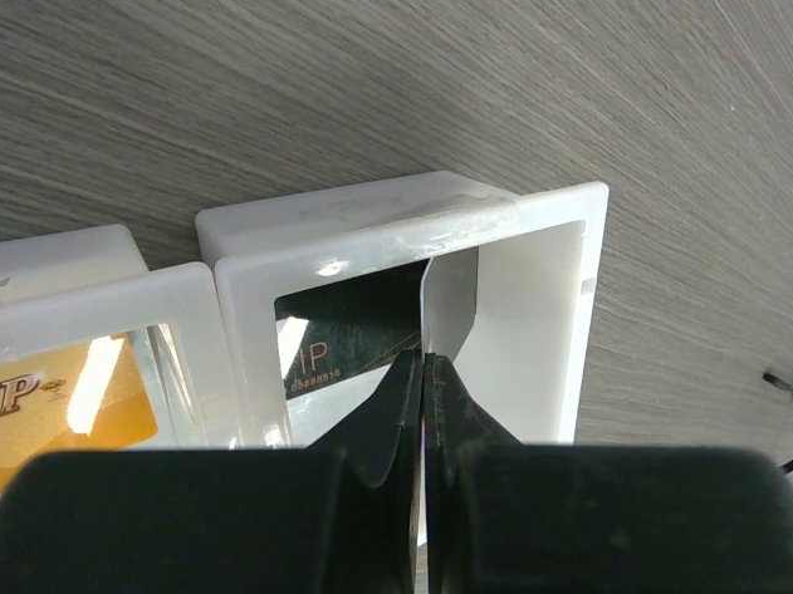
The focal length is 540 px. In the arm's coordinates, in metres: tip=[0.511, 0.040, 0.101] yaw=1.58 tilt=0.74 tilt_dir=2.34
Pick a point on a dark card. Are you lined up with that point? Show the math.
Dark card: at (343, 337)
Where the gripper would land if lowered straight down: (356, 314)
Offset right in the image ~ -0.004 m
Offset up in the image ~ -0.008 m
Image right, in the arm's axes = (cos(yaw), sin(yaw)) = (cos(1.58), sin(1.58)) = (-0.009, 1.000)
Image up, in the arm's axes = (-sin(yaw), cos(yaw)) = (-1.000, -0.009)
Move = offset right * image right + offset up * image up = -0.004 * (-0.009, 1.000) + (-0.008) * (-1.000, -0.009) = (0.008, -0.004) m
Target = tip + move = (0.511, 0.040) + (0.008, -0.004) = (0.519, 0.036) m
Distance to move = sqrt(0.008**2 + (-0.004)**2) = 0.009 m
Lined up (within 0.02 m)? 0.009 < 0.02, so yes
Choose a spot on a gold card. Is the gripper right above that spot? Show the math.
Gold card: at (10, 412)
Where the gripper would land if lowered straight down: (356, 314)
Offset right in the image ~ -0.095 m
Offset up in the image ~ -0.008 m
Image right, in the arm's axes = (cos(yaw), sin(yaw)) = (cos(1.58), sin(1.58)) = (-0.009, 1.000)
Image up, in the arm's axes = (-sin(yaw), cos(yaw)) = (-1.000, -0.009)
Move = offset right * image right + offset up * image up = -0.095 * (-0.009, 1.000) + (-0.008) * (-1.000, -0.009) = (0.009, -0.095) m
Target = tip + move = (0.511, 0.040) + (0.009, -0.095) = (0.520, -0.055) m
Distance to move = sqrt(0.009**2 + (-0.095)**2) = 0.095 m
Lined up (within 0.02 m)? 0.095 >= 0.02, so no
